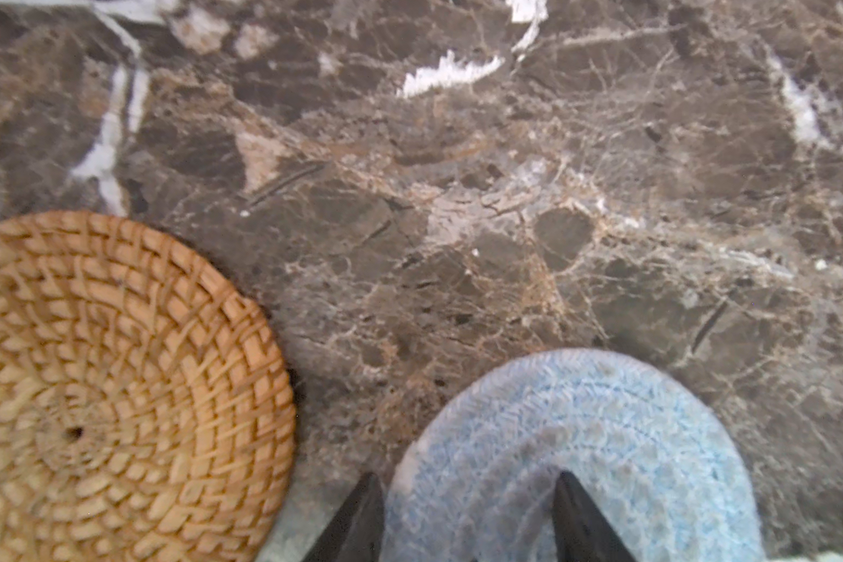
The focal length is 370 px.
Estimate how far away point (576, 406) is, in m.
0.10
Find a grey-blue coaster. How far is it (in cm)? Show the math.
Pixel: (582, 411)
Edges: (393, 480), (749, 480)
Apparent size = 749 - 393 = 356 px
Real size ≈ 9.9 cm
Depth = focal length × real size / apparent size = 370 × 9.9 / 356 = 10.3 cm
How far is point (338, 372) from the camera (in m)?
0.10
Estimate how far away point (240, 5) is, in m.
0.10
